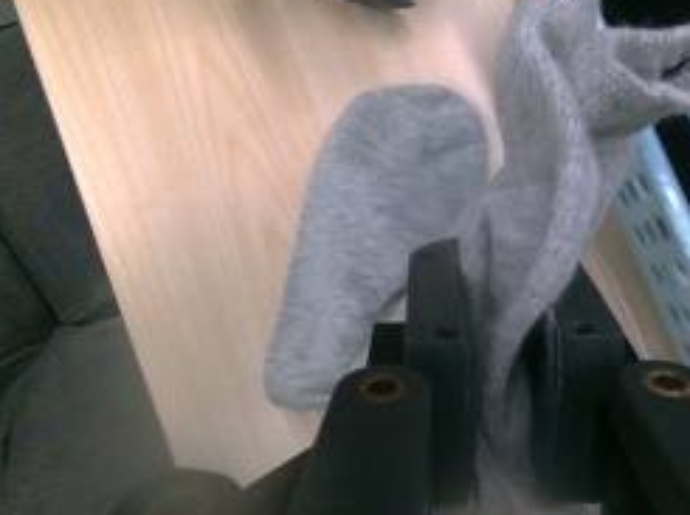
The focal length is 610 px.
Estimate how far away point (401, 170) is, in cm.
22.3
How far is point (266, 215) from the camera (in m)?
0.252
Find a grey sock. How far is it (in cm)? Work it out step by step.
Location: (398, 175)
Opposite edges: (268, 360), (452, 93)
Apparent span = sqrt((452 - 268)**2 + (360 - 93)**2) = 324 px
Physical span ~ 12.4 cm
Distance = focal length * physical span / apparent span = 610 * 12.4 / 324 = 23.3 cm
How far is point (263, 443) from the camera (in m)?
0.245
